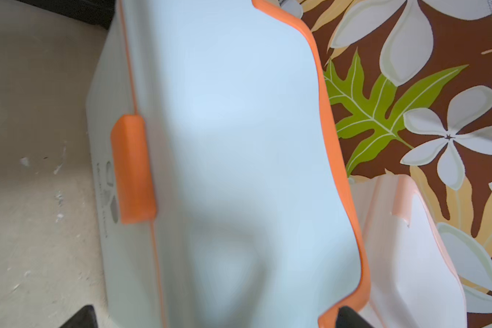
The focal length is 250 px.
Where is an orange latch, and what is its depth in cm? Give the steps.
Location: (129, 141)
Opposite edges: (114, 171), (149, 166)
Size in the image = √((149 - 114)² + (171 - 166)²) = 35 px
Real size ≈ 1.6 cm
Distance = focal length · real size / size in the image = 250 · 1.6 / 35 = 11.4 cm
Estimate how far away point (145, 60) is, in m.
0.113
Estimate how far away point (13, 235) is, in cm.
18.4
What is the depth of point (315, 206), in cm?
15.1
